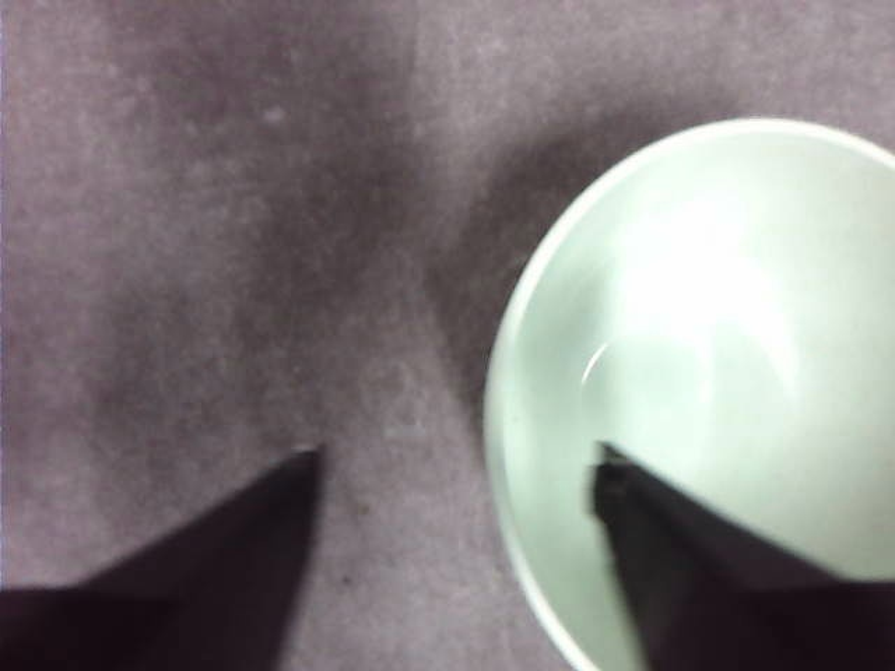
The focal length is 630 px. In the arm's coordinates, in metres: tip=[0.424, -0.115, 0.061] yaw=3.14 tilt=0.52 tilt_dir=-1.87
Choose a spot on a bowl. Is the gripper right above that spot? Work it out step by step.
Bowl: at (701, 364)
Where the gripper would land: (429, 454)
Gap right in the picture ≈ 0.082 m
Gap up in the picture ≈ 0.026 m
Picture right, in the arm's axes = (cos(yaw), sin(yaw)) = (cos(3.14), sin(3.14)) = (-1.000, 0.002)
Picture up, in the arm's axes = (-sin(yaw), cos(yaw)) = (-0.002, -1.000)
Move = gap right × picture right + gap up × picture up = 0.082 × (-1.000, 0.002) + 0.026 × (-0.002, -1.000) = (-0.082, -0.026) m
Goal = tip + move = (0.424, -0.115) + (-0.082, -0.026) = (0.342, -0.141) m
Distance to move = √((-0.082)² + (-0.026)²) = 0.086 m
Lined up (within 0.02 m)? 0.086 ≥ 0.02, so no
